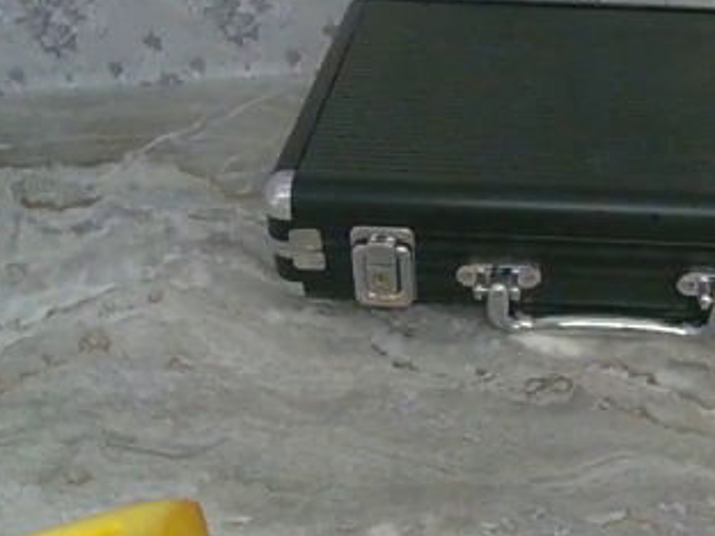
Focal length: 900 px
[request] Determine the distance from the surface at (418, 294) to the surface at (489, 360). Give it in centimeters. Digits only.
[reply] 4.3
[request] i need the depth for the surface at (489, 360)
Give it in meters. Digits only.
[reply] 0.391
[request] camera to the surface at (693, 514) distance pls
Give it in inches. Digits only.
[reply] 12.8
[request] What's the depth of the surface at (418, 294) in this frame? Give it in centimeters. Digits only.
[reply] 40.3
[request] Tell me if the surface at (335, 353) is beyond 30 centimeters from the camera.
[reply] yes
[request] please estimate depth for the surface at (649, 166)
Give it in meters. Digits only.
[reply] 0.374
